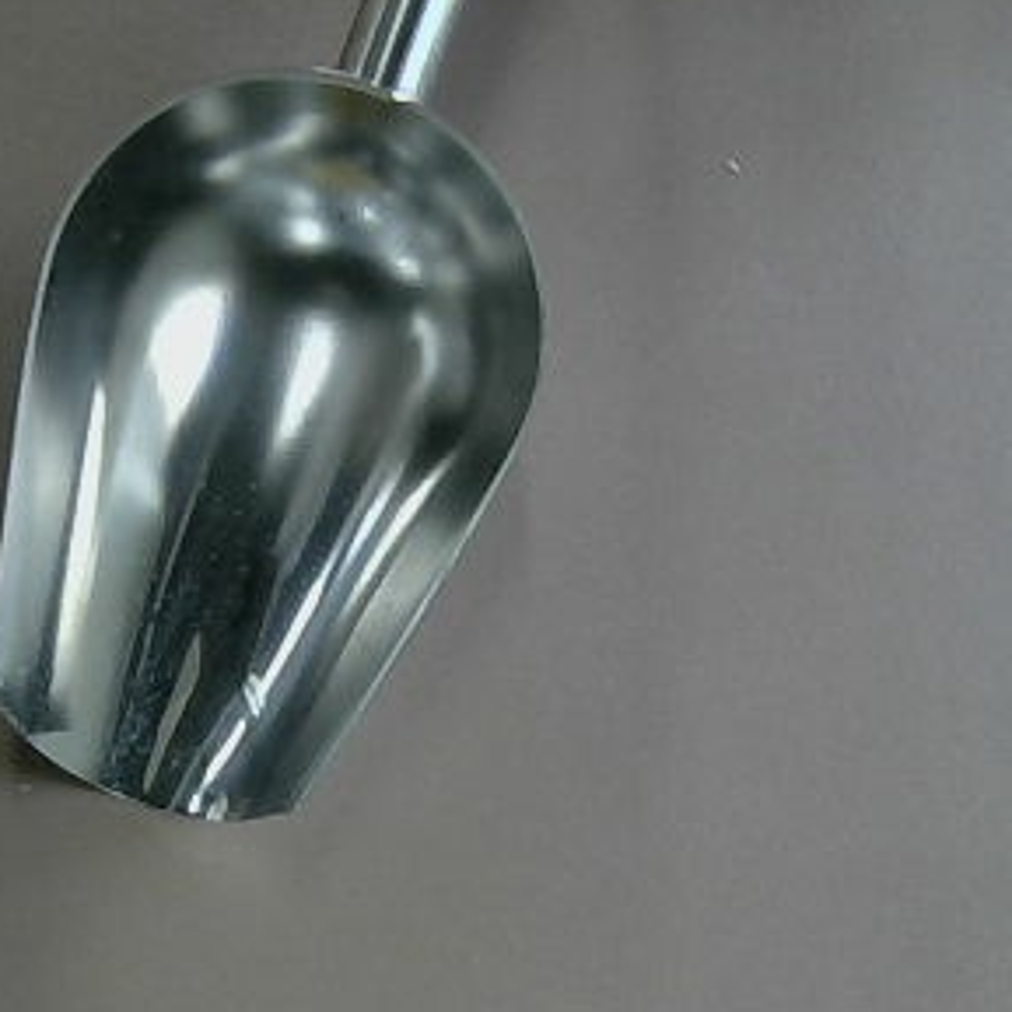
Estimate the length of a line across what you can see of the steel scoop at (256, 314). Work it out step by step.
Physical size ≈ 9.6 cm
Edge pixels: (40, 278), (537, 361)
Size in pixels = √((537 - 40)² + (361 - 278)²) = 504 px
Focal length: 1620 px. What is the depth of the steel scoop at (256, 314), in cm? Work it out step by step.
Depth = focal length × physical size / size in pixels = 1620 × 9.6 / 504 = 30.9 cm
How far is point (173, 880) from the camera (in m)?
0.34
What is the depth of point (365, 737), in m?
0.34
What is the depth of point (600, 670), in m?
0.35
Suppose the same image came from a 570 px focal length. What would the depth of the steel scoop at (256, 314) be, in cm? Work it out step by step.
Depth = focal length × physical size / size in pixels = 570 × 9.6 / 504 = 10.9 cm
